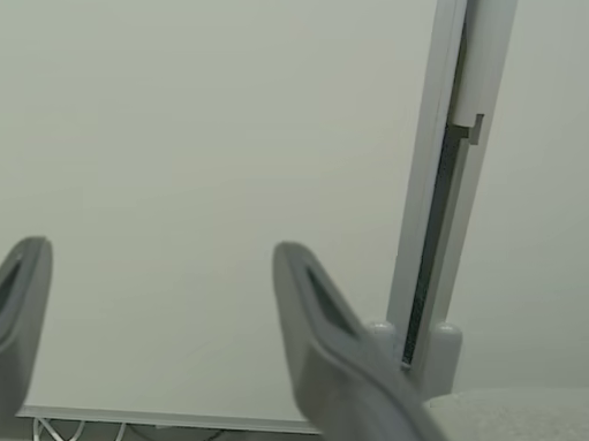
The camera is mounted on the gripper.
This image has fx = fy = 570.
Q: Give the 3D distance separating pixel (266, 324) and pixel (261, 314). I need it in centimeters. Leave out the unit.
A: 1.6
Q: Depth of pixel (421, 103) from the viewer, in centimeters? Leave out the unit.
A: 65.0
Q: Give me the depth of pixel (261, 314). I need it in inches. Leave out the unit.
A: 28.3
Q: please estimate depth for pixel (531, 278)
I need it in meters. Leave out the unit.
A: 0.743
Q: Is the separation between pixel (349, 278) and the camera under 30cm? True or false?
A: false
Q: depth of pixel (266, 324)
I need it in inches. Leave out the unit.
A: 28.6
